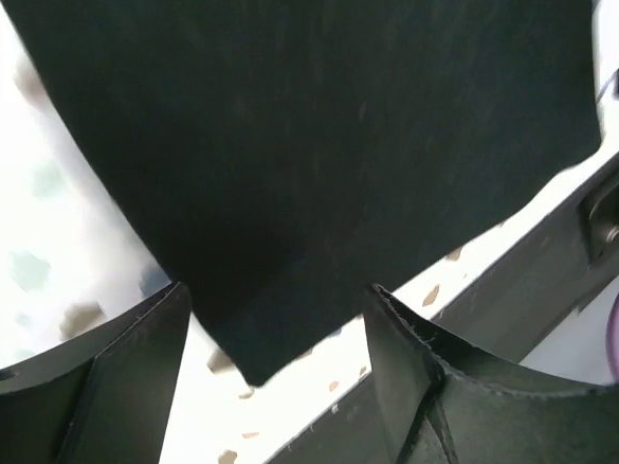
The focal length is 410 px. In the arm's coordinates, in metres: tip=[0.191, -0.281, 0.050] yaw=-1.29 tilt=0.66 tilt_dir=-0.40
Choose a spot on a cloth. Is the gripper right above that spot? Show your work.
Cloth: pixel (302, 130)
Spot straight below the gripper: (245, 259)
Gap right in the picture ≈ 0.026 m
Gap up in the picture ≈ 0.052 m
Picture right, in the arm's axes = (cos(yaw), sin(yaw)) = (cos(-1.29), sin(-1.29)) = (0.277, -0.961)
Picture up, in the arm's axes = (-sin(yaw), cos(yaw)) = (0.961, 0.277)
Move = gap right × picture right + gap up × picture up = 0.026 × (0.277, -0.961) + 0.052 × (0.961, 0.277) = (0.057, -0.011) m
Goal = tip + move = (0.191, -0.281) + (0.057, -0.011) = (0.248, -0.292) m
Length of the move = √(0.057² + (-0.011)²) = 0.058 m
Lined up (within 0.02 m)? 0.058 ≥ 0.02, so no
